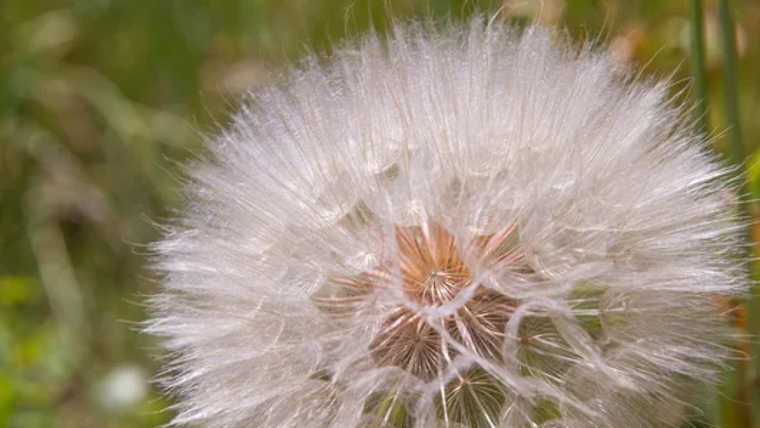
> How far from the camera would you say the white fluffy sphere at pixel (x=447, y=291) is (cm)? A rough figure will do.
It's roughly 20 centimeters from the lens.
